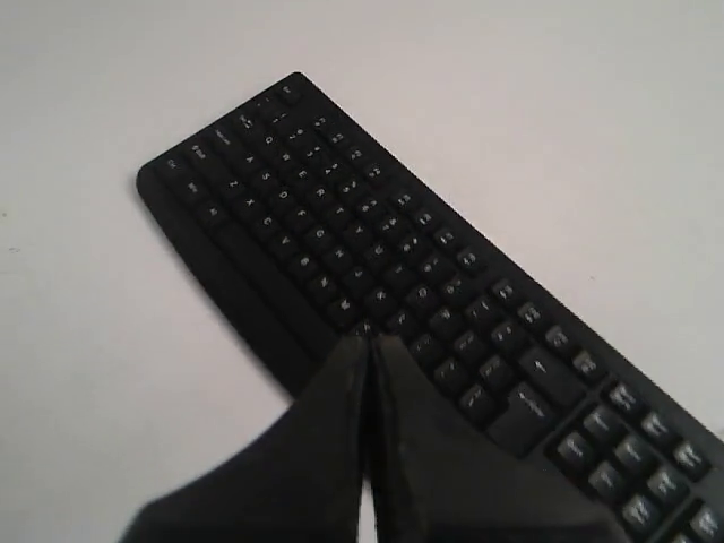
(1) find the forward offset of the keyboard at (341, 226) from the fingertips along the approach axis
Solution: It's 8.9 inches.
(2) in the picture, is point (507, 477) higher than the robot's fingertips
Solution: No.
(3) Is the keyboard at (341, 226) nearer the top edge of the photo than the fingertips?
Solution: Yes.
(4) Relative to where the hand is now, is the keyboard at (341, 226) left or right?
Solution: Pretty sure it's left.
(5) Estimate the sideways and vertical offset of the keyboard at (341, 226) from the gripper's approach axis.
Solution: Go 0.4 inches to the left and 1.3 inches down.
